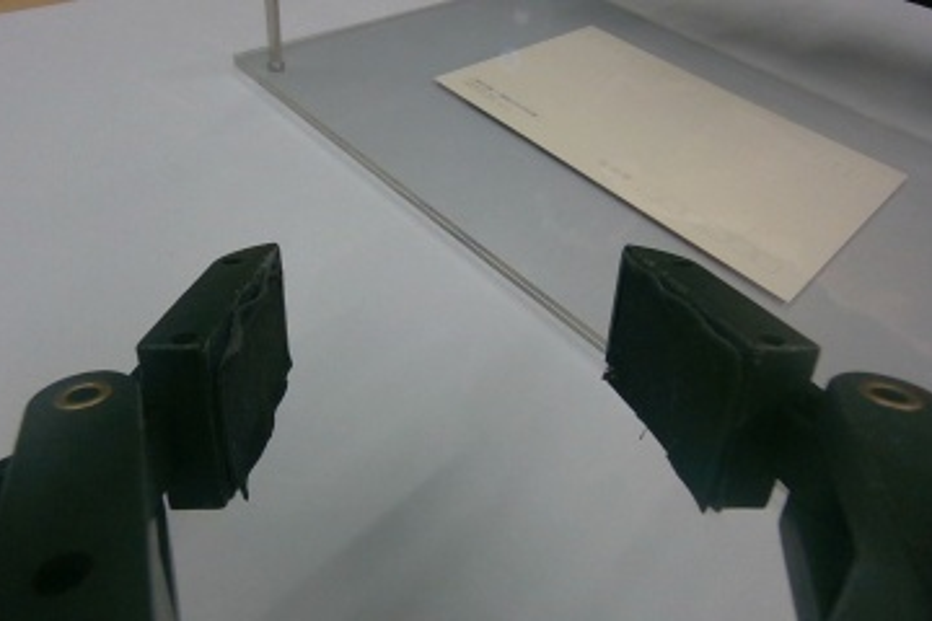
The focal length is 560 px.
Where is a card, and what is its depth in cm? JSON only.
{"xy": [671, 143], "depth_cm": 26.2}
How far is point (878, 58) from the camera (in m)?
0.358
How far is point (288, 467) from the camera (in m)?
0.141
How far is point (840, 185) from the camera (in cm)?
25.1
